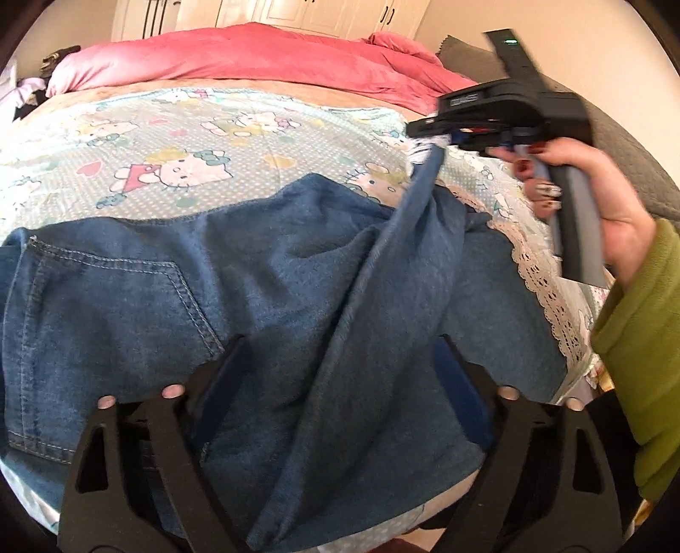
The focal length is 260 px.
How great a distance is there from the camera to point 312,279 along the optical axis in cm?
14.5

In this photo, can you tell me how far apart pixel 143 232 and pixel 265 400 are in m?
0.117

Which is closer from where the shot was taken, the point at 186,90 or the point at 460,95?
the point at 460,95

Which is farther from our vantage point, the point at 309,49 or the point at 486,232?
the point at 309,49

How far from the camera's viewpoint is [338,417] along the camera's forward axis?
0.102m

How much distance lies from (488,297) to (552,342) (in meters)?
0.098

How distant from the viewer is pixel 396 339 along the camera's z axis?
0.136 meters

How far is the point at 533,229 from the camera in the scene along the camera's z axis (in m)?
0.366

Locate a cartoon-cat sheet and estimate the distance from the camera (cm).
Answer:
(204,145), 23.5 cm

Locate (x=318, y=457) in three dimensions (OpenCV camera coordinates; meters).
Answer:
(-0.009, 0.079, 0.091)

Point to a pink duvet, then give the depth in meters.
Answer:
(264,55), 0.477 meters

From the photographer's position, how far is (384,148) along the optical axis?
361 millimetres

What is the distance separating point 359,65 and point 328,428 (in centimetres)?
87.0

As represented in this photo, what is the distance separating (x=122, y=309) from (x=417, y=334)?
158 mm

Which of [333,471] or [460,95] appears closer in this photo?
[333,471]

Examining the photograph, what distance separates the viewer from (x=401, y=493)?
90 mm

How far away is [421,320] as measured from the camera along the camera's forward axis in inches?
5.83

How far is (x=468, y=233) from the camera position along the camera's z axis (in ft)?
0.755

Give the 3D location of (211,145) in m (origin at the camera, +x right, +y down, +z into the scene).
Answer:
(-0.140, -0.137, 0.237)
